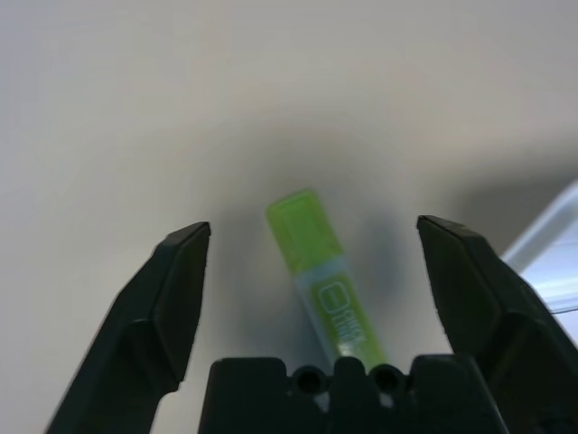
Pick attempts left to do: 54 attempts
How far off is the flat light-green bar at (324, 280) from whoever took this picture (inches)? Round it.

~6 inches

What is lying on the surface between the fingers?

A green bar with a pale band is lying on the pale surface.

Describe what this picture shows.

A green bar-shaped item with a pale band and white lettering lies on a pale surface between two dark gripper fingers, with part of a white object at the right edge.

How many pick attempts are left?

54 attempts

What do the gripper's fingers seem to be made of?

Dark plastic

